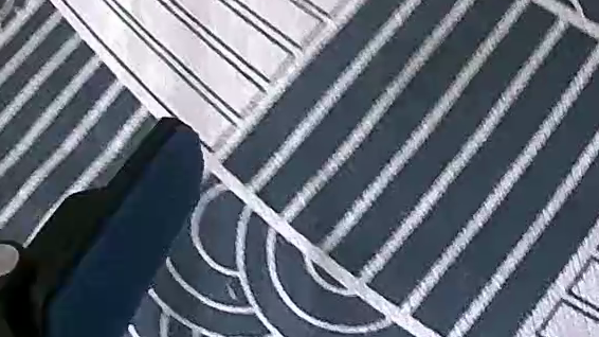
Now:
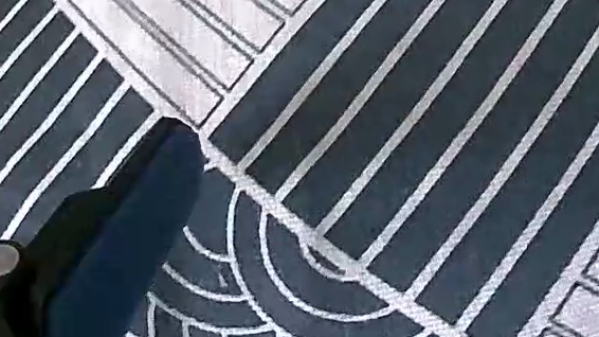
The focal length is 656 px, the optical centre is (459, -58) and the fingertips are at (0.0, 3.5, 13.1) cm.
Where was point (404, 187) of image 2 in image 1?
[403, 209]
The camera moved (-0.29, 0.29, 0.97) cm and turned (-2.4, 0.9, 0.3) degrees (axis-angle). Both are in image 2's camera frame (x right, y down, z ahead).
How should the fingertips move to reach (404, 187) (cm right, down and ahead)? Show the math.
Same point in image 1: (403, 209)
Lens distortion: too large to triangulate
Depth by eye: about 11.8 cm
Right of the camera: about -1.0 cm
Down from the camera: about 4.6 cm
Offset = (right, down, depth) - fingertips = (-1.0, 4.6, 11.8) - (0.0, 3.5, 13.1) = (-1.0, 1.1, -1.3) cm
Would the fingertips close on that exact spot? yes
